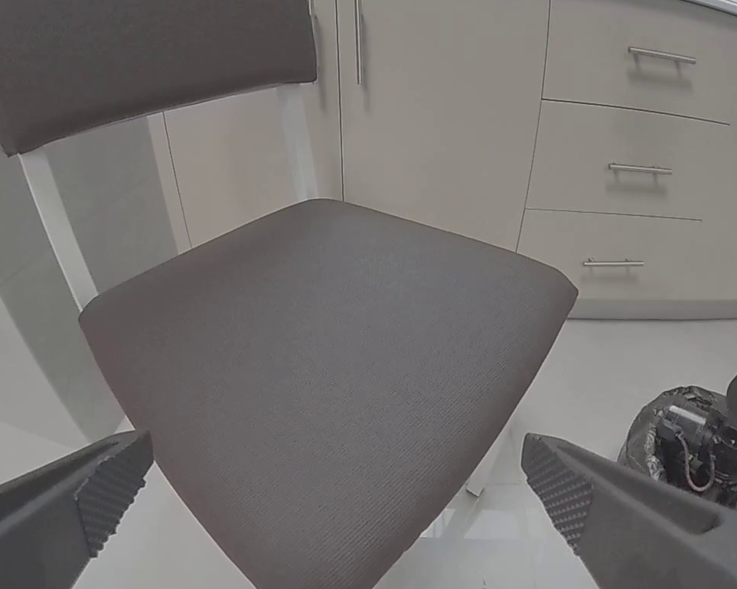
Which is at less depth: point (426, 413) or point (148, 121)?
Point (426, 413).
Could you figure out which of point (360, 361) and point (373, 446) is farther away?
Point (360, 361).
Would point (51, 401) be farther from the viewpoint than point (413, 494)? Yes or no?
Yes.
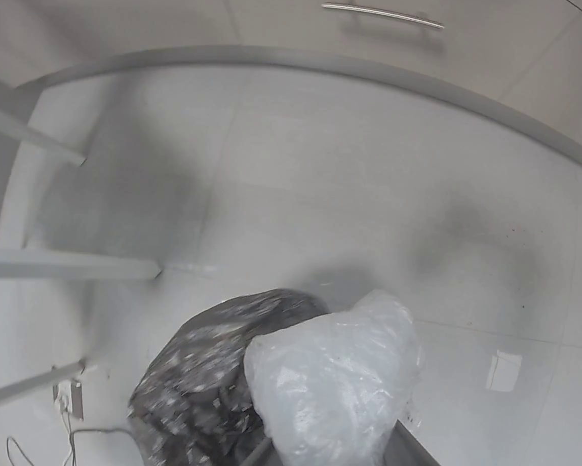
Which is at less depth: point (203, 94) or point (323, 270)?
Point (323, 270).
Could you figure out which of point (472, 440) and point (201, 75) is farther away?
Point (201, 75).
